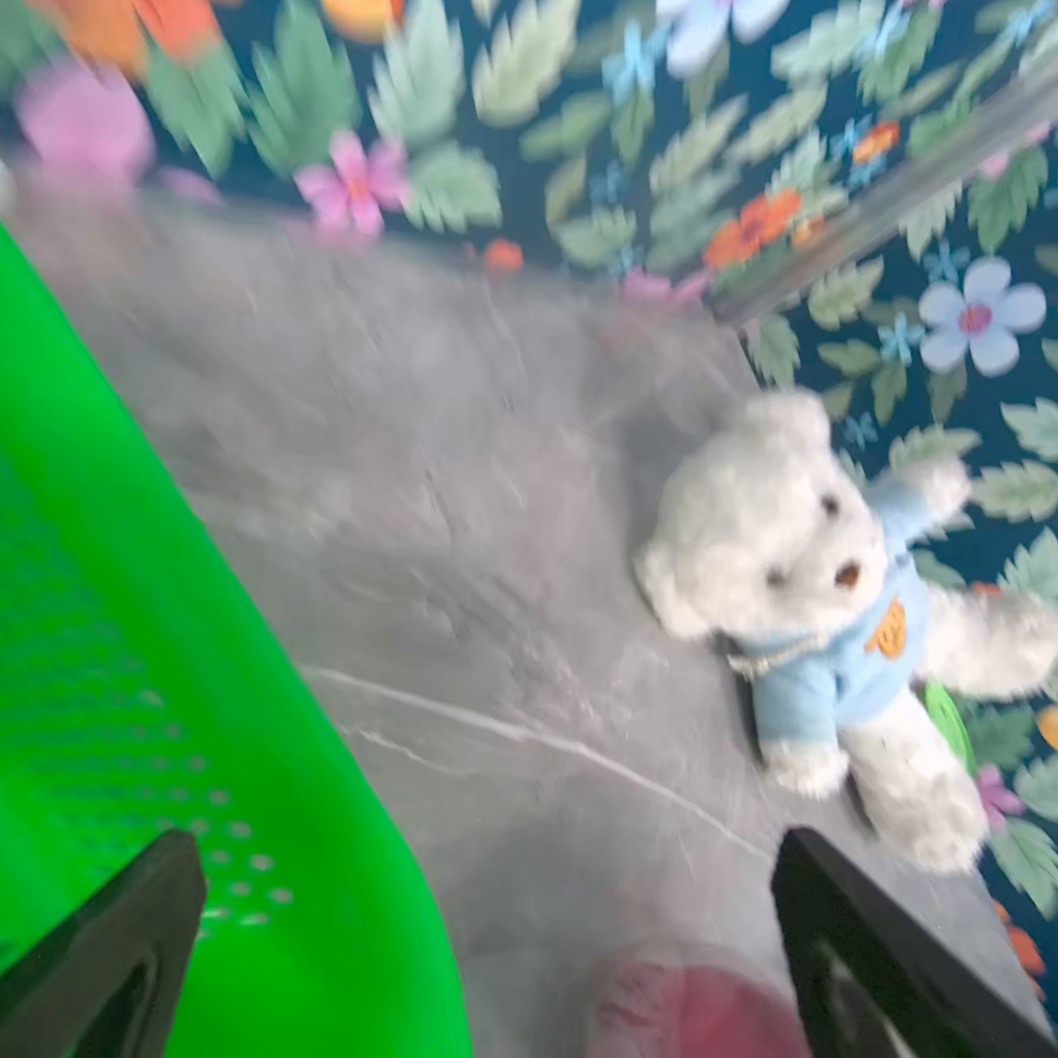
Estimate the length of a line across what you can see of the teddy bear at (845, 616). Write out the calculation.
True size ≈ 21.2 cm
Edge pixels: (772, 779), (916, 462)
Size in the image = √((916 - 772)² + (779 - 462)²) = 348 px
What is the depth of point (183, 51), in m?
0.241
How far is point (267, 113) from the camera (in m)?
0.278
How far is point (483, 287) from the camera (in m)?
0.384
